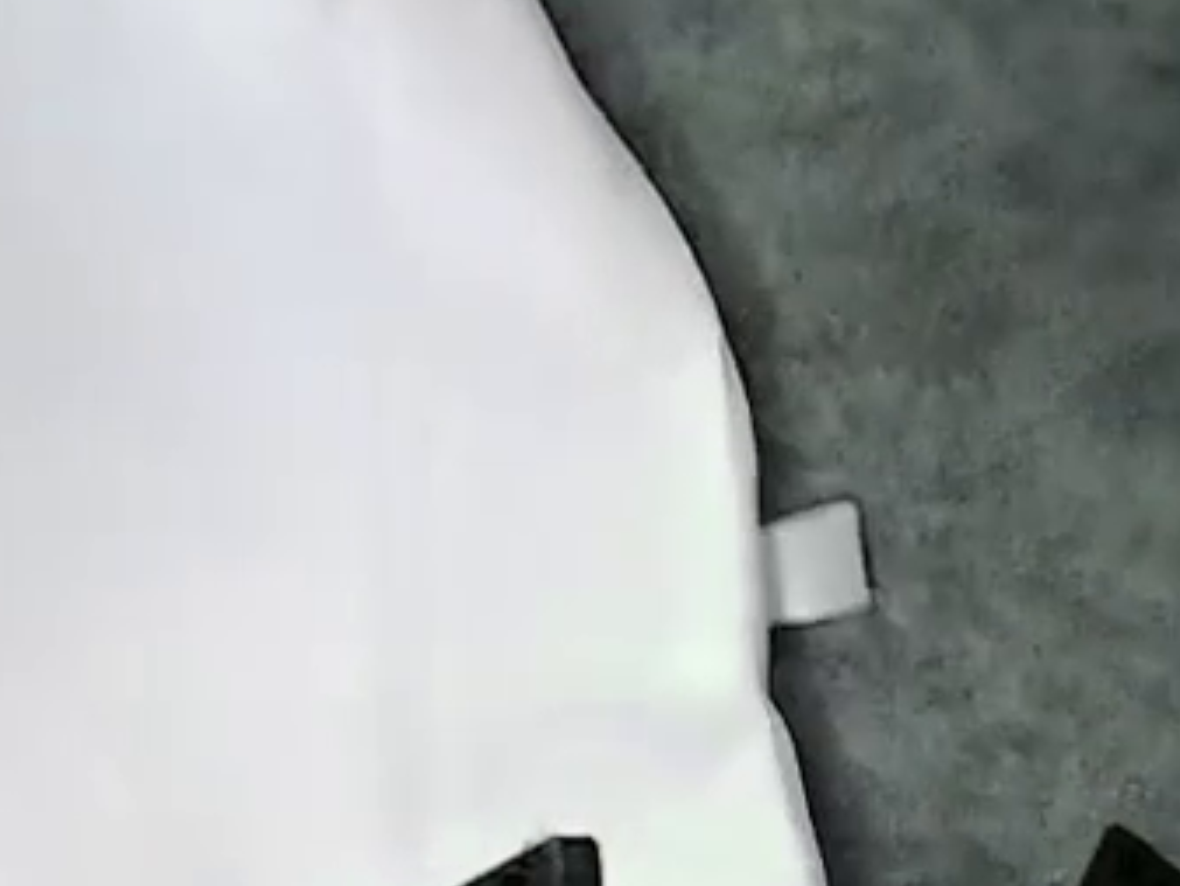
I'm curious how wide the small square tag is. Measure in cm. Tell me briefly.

It's about 1.4 centimetres across.

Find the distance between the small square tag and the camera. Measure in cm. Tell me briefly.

20.9 centimetres from the camera.

